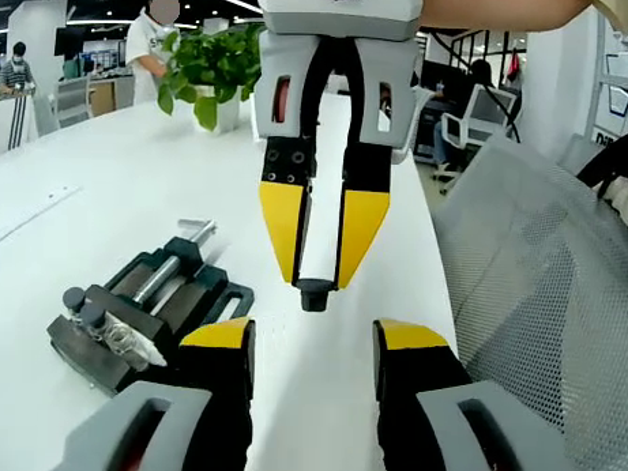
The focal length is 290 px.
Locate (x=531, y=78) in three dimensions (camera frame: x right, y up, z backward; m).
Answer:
(1.834, 1.218, -1.609)

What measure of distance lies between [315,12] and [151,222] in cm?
32.2

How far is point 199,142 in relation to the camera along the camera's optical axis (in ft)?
2.049

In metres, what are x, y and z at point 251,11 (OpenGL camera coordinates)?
(-1.287, 4.525, -4.485)

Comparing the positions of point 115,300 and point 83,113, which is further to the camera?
point 83,113

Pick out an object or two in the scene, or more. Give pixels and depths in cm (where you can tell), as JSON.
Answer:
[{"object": "grey mesh chair", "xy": [559, 290]}, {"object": "stopper", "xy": [314, 296], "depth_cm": 13.1}]

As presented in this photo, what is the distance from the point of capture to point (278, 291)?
0.864ft

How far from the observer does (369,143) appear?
0.124m

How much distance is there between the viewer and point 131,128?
0.722m

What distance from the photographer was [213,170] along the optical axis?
0.487 meters

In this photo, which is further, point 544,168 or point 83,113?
point 83,113

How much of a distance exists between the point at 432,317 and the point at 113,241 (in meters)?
0.357

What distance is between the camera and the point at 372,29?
10.9cm

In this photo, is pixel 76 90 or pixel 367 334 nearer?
pixel 367 334

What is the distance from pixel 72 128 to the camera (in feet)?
2.371

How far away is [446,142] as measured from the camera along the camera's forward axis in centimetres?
244.3

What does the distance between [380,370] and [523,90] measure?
276.3cm

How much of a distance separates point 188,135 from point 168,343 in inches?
25.42
